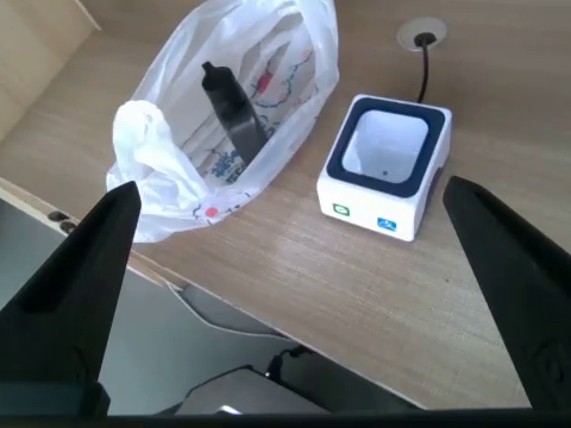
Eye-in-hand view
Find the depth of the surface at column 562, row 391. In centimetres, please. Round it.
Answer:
8
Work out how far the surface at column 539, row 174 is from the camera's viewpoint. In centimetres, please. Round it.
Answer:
38
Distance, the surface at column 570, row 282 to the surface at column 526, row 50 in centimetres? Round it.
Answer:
47
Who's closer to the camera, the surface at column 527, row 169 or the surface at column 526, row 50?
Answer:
surface at column 527, row 169
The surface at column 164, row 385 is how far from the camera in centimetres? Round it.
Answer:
112
